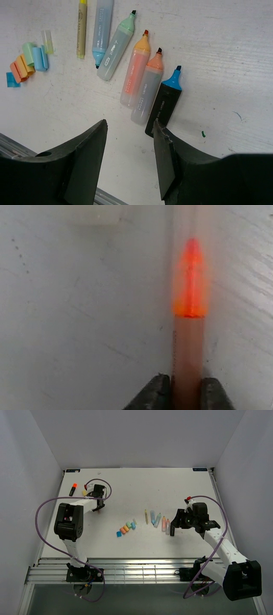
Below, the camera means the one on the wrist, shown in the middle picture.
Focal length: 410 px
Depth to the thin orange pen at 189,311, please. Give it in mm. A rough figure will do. I'd say 141 mm.
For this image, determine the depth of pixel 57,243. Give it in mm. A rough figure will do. The camera is 151 mm from pixel 57,243.
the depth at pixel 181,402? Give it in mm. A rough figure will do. Approximately 143 mm.
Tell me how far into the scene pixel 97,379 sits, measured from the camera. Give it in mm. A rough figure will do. 154 mm or so.
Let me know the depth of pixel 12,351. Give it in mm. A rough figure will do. It's 158 mm away.
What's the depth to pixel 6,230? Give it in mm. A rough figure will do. Its depth is about 153 mm.
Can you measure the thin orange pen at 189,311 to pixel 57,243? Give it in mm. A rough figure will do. It's about 52 mm.
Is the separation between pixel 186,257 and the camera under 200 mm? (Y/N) Y.
